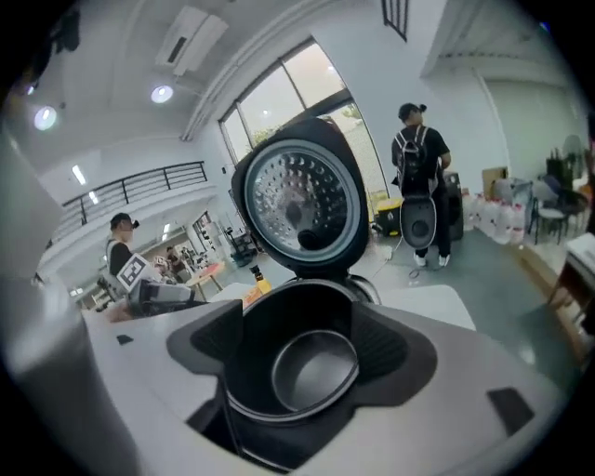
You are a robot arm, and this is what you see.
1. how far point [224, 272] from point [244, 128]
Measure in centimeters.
424.3 cm
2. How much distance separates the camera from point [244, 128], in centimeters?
312.2 cm
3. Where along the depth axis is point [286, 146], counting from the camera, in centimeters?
19.6 cm
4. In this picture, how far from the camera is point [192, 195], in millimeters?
3659 mm
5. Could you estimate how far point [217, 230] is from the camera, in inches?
177.5 in
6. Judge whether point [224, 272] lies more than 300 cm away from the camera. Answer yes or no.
yes
